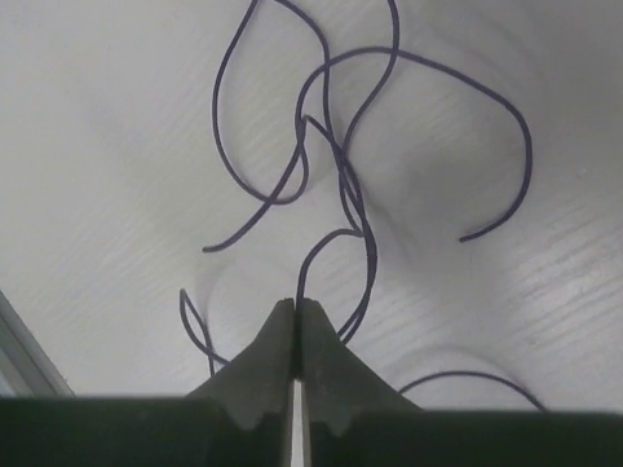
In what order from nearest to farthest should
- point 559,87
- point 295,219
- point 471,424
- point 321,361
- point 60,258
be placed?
1. point 471,424
2. point 321,361
3. point 559,87
4. point 295,219
5. point 60,258

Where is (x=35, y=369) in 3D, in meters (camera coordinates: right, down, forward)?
(-0.150, 0.073, 0.264)

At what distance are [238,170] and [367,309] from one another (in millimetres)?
75

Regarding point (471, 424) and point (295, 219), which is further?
point (295, 219)

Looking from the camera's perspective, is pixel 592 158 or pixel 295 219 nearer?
pixel 592 158

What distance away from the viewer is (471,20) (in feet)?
0.540

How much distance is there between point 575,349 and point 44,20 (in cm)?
24.8

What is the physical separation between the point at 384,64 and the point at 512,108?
0.147ft

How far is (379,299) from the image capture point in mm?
194

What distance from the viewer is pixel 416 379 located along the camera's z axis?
196mm

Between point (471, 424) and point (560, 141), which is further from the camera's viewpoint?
point (560, 141)

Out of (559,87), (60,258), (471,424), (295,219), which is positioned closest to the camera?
(471,424)

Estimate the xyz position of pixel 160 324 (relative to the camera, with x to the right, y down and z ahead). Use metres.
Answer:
(-0.070, 0.042, 0.230)

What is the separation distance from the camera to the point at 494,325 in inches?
7.18

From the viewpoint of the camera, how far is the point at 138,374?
0.241m

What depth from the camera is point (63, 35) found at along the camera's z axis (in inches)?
8.39

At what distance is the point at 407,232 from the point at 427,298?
2.6 cm

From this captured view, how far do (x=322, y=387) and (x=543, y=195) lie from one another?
0.392 feet

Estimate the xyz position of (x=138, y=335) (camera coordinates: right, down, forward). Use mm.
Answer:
(-82, 48, 235)

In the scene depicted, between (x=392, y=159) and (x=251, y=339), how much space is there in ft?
0.319

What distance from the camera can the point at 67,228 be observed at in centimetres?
23.4

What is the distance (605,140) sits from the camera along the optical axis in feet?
0.524

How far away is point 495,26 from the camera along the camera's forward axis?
0.163 metres
